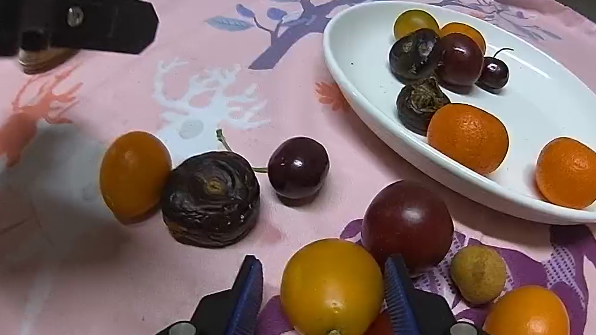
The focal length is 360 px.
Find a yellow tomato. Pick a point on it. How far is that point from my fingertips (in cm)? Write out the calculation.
Where the fingertips would meet: pixel (327, 273), depth ~ 12.9 cm
Yellow tomato: pixel (333, 281), depth ~ 11.0 cm
Ahead = object depth - fingertip depth = 11.0 - 12.9 = -1.9 cm
Right of the fingertips ~ 0.2 cm
Down from the fingertips ~ -0.3 cm
Distance = sqrt(ahead**2 + right**2 + down**2) = sqrt((-1.9)**2 + 0.2**2 + (-0.3)**2) = 1.9 cm
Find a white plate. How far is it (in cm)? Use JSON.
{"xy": [544, 104], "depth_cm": 26.6}
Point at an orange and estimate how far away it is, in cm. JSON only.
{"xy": [569, 169], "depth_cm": 16.0}
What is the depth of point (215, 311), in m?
0.089
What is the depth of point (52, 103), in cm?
19.2
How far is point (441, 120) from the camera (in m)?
0.168
